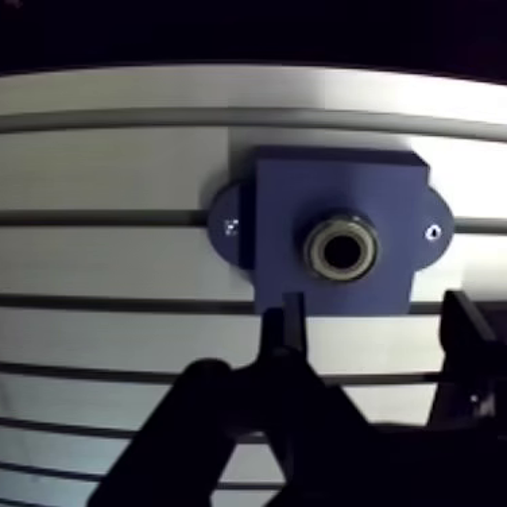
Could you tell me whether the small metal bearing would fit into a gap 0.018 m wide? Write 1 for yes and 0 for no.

0

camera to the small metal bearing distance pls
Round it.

Approx. 0.22 m

